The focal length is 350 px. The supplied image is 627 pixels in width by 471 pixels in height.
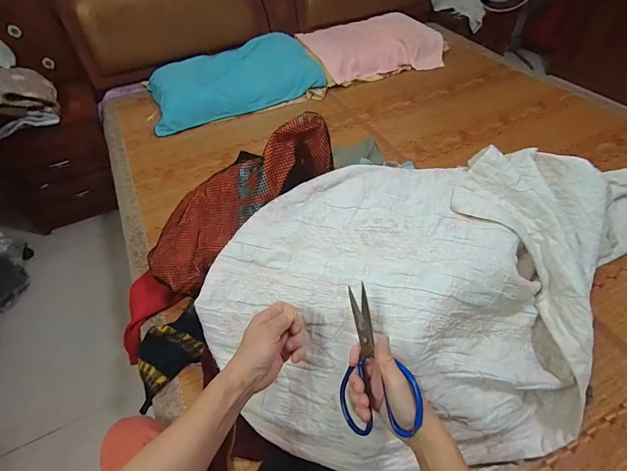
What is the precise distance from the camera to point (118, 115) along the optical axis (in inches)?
54.93

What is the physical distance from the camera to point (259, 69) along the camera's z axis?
145.4 centimetres

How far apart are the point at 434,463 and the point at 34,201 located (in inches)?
68.58

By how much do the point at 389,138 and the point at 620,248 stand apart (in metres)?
0.715

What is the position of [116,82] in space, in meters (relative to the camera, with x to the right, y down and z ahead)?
(-0.848, -0.657, 1.490)

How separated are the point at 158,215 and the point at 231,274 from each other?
1.795ft

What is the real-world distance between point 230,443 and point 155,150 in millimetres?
1004

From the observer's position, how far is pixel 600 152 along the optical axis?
3.577ft

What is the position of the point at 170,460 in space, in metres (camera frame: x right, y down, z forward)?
(-0.145, 0.228, 0.350)

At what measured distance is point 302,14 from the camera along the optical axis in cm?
163.0

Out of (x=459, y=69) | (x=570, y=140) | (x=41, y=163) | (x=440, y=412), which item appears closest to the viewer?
(x=440, y=412)

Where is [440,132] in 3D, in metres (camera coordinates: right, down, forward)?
(0.453, -0.365, 1.232)

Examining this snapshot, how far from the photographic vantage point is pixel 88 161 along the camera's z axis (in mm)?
1410

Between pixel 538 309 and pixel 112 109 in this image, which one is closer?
pixel 538 309

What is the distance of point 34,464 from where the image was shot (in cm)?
95.9

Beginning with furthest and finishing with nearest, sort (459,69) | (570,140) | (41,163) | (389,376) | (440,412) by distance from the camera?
1. (459,69)
2. (41,163)
3. (570,140)
4. (440,412)
5. (389,376)

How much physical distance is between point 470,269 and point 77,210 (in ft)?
5.423

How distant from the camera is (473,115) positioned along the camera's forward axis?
1301 millimetres

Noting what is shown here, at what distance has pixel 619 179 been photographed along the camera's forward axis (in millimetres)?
893

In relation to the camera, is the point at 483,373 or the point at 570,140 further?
the point at 570,140

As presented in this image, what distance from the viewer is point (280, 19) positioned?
1.607 m

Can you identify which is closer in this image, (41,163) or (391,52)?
(41,163)

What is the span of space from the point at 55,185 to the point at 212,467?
1377mm
